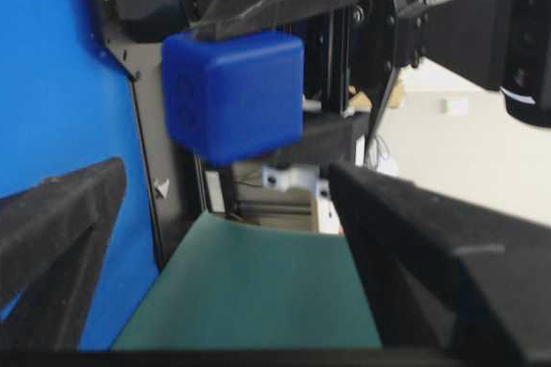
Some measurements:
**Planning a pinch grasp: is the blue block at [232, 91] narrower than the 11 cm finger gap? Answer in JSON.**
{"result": true}

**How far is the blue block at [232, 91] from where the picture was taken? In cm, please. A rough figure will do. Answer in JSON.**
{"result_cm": 21}

